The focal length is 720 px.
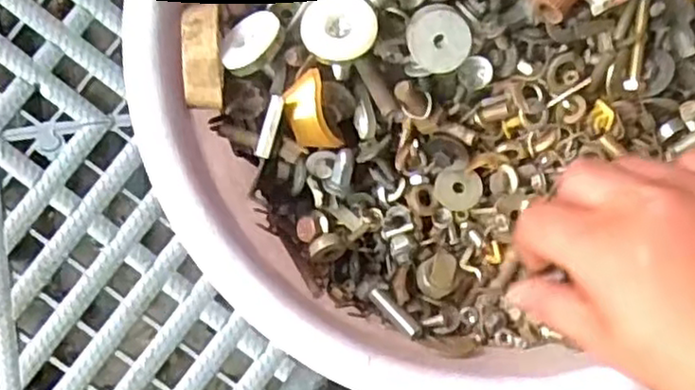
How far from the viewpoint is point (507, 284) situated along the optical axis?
384 millimetres

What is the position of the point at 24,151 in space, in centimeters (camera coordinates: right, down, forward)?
(-20.6, -2.7, 45.9)

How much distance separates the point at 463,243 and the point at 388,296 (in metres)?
0.049

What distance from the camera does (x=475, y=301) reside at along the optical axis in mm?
387

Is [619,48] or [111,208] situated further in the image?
[111,208]

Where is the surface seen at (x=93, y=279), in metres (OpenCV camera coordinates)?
(-0.161, 0.054, 0.456)

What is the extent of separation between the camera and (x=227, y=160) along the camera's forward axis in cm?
40.2

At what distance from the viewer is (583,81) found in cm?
35.3

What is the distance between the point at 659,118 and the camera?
14.62 inches

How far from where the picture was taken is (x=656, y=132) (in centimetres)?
36.6

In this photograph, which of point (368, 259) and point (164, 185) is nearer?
point (164, 185)

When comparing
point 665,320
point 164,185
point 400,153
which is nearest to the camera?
point 665,320

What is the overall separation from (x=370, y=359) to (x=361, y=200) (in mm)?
86

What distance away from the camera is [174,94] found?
1.132 feet

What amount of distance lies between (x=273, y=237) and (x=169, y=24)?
123mm

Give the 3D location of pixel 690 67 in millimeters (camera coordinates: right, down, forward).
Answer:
(174, -65, 365)

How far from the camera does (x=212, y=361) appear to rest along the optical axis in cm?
45.9

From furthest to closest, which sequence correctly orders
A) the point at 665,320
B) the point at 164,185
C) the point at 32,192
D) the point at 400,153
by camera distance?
the point at 32,192 > the point at 400,153 > the point at 164,185 > the point at 665,320

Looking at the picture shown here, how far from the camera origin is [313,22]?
0.331 m

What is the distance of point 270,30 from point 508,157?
138mm

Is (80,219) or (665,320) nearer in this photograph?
(665,320)

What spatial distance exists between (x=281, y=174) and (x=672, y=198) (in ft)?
0.614
